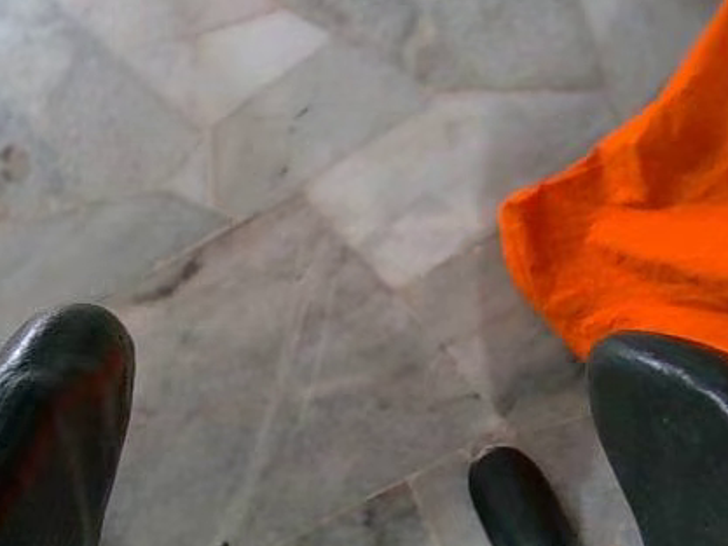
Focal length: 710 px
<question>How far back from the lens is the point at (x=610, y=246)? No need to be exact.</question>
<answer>around 64 cm</answer>
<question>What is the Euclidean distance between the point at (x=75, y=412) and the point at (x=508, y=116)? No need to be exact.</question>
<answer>around 71 cm</answer>
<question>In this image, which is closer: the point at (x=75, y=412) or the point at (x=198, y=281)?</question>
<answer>the point at (x=75, y=412)</answer>
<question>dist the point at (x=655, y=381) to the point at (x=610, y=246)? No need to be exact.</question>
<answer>around 59 cm</answer>
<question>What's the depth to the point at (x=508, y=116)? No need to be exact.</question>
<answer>around 74 cm</answer>
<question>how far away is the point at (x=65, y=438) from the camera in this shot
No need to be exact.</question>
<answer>around 7 cm</answer>
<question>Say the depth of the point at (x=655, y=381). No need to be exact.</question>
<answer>around 9 cm</answer>
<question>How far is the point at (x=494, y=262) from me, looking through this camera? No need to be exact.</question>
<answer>around 71 cm</answer>
